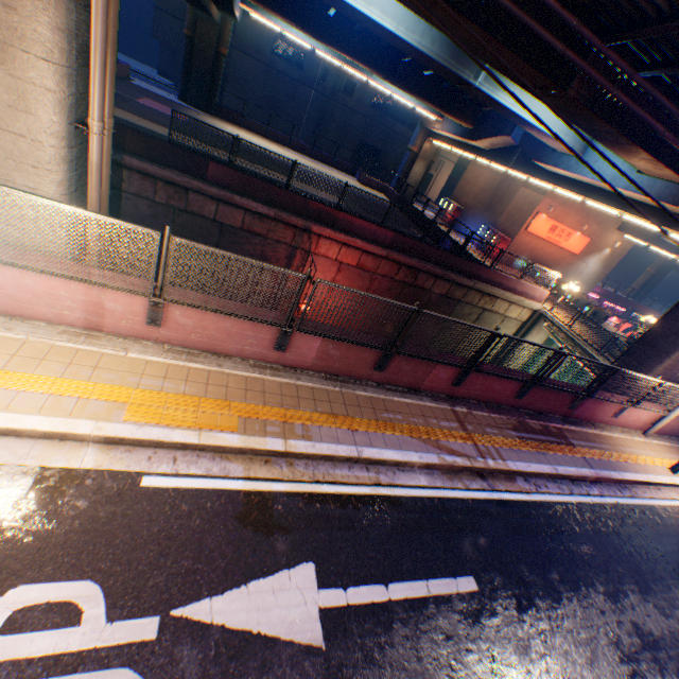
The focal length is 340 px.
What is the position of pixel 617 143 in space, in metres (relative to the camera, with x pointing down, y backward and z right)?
(-7.17, -12.43, 10.20)

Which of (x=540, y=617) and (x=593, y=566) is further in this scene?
(x=593, y=566)

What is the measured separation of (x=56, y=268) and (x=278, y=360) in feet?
13.1

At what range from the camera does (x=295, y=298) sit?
6.17 m

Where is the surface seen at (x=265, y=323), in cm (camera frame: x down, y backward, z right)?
(-31, -635, -138)

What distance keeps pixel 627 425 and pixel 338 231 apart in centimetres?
1405

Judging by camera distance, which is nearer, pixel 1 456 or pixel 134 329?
pixel 1 456

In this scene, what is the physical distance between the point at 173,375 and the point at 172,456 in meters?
1.52

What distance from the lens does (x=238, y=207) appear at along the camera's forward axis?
15.1 m

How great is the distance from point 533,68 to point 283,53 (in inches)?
1527

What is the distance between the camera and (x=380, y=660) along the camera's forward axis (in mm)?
4086

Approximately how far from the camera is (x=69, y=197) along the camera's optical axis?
6.13 meters

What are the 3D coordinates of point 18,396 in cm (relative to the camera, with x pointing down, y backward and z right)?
(77, -461, -436)

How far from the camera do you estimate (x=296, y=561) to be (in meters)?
4.57

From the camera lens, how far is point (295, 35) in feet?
81.4

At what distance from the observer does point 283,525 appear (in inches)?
192

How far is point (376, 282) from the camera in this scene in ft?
61.9

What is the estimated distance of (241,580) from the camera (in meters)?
4.16

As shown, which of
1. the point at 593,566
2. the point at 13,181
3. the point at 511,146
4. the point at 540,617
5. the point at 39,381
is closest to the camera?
the point at 39,381

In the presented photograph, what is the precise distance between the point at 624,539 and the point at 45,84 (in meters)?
13.9

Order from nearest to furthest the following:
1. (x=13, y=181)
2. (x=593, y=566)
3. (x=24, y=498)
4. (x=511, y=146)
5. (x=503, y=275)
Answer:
(x=24, y=498) < (x=13, y=181) < (x=593, y=566) < (x=503, y=275) < (x=511, y=146)

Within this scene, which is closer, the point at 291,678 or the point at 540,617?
the point at 291,678

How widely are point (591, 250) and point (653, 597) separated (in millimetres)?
32110
